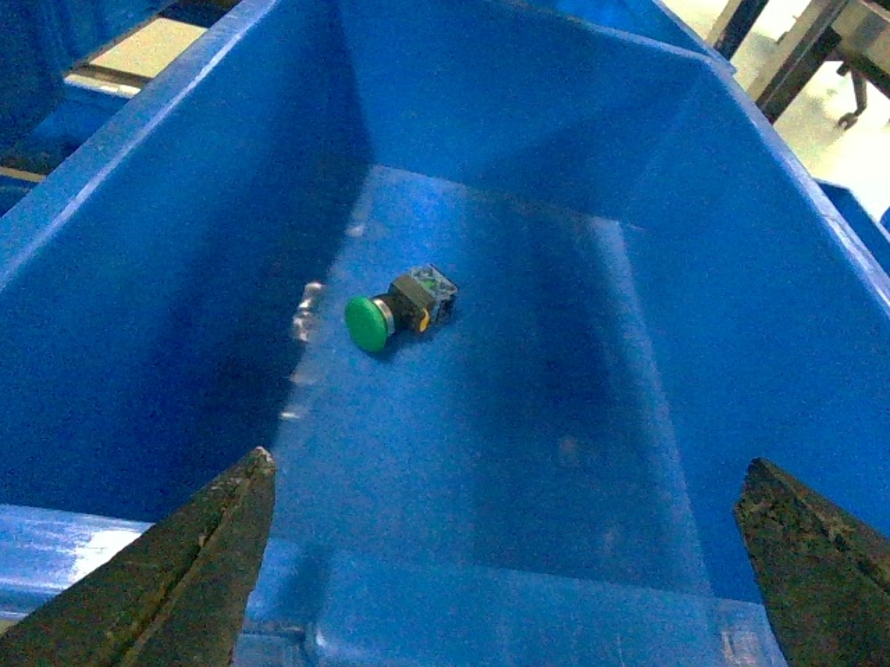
**Question:** in camera coordinates (x right, y down, z forward), what is the position of the green button? use centimeters.
**Answer:** -5.8, -1.5, 36.5

